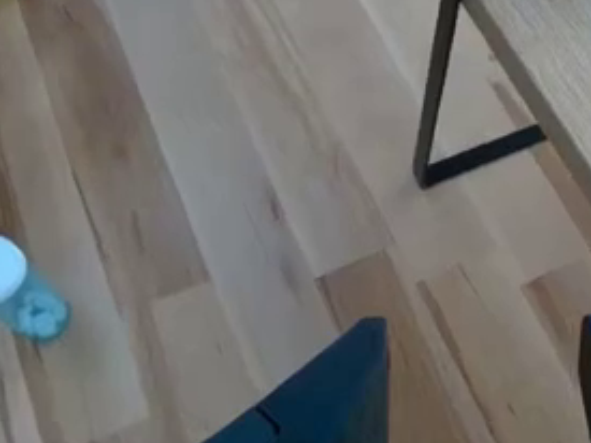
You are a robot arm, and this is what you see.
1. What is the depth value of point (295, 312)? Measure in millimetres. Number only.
339
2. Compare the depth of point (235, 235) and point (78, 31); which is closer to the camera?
point (235, 235)
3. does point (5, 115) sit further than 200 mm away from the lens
Yes
